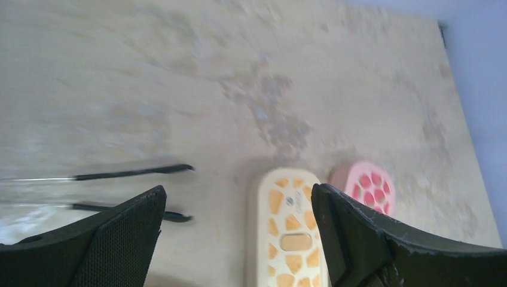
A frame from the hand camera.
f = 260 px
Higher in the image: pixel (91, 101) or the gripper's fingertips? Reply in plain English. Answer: In the image, pixel (91, 101) appears higher than the gripper's fingertips.
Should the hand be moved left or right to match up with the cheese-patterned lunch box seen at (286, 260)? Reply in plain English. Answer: Measured against the claw, the cheese-patterned lunch box lies right.
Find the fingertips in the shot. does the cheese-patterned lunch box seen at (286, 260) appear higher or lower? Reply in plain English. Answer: In the shot, the cheese-patterned lunch box seen at (286, 260) appears lower than the fingertips.
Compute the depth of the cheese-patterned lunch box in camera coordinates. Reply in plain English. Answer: Along the camera's viewing axis, the cheese-patterned lunch box is 31 centimeters out.
